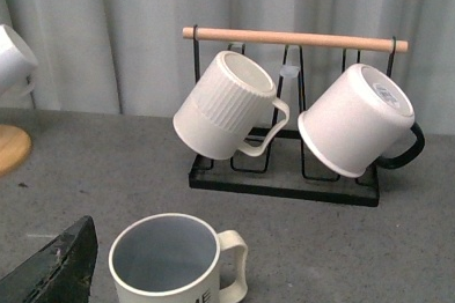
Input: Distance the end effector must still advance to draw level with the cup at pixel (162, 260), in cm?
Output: 21.6 centimetres.
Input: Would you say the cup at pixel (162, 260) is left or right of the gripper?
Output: Left.
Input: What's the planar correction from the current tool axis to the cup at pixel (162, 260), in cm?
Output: Left: 7.6 centimetres and down: 23.9 centimetres.
